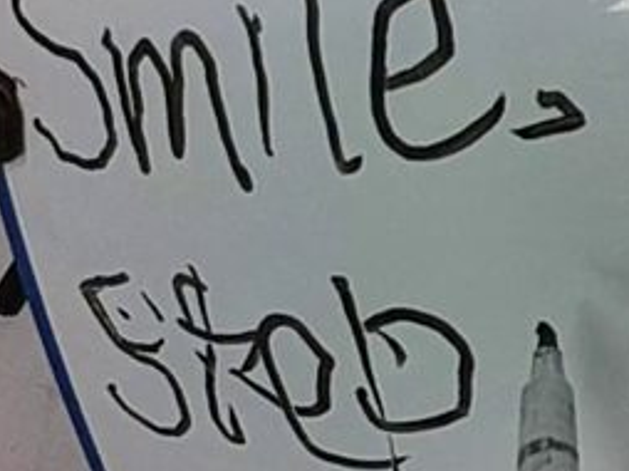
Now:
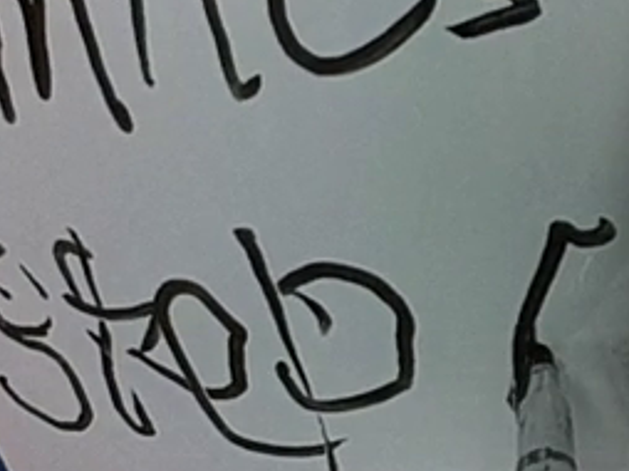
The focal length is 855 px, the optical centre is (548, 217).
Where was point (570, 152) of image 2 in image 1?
[607, 234]
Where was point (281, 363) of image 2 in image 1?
[360, 388]
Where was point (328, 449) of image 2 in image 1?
[393, 465]
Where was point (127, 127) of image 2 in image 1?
[247, 187]
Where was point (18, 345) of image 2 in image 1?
[130, 359]
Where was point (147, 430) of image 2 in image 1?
[238, 439]
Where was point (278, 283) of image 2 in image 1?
[364, 323]
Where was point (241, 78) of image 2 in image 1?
[346, 156]
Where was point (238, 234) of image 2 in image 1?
[335, 280]
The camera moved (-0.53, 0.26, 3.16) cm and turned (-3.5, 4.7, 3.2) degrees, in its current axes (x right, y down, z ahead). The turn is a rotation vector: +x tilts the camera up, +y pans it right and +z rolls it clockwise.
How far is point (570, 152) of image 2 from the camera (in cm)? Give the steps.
Same point in image 1: (607, 234)
Lens distortion: small
Corrected for the turn = (607, 234) rotated by (3.5, -4.7, -3.2) degrees = (536, 180)
Parallax in x = 536 - 570 = -34 px
Pixels from centre = 536 - 548 = -12 px
Depth = (focal length × move right - pixels from centre × move ahead) / parallax = (855 × (-0.53) - (-12) × 3.16) / (-34) = (-453.15 - (-37.92)) / (-34) = -415.23 / (-34) = 12.2 cm
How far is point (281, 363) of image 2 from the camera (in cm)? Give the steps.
Same point in image 1: (360, 388)
Lens distortion: too large to triangulate
Depth ≈ 15.2 cm
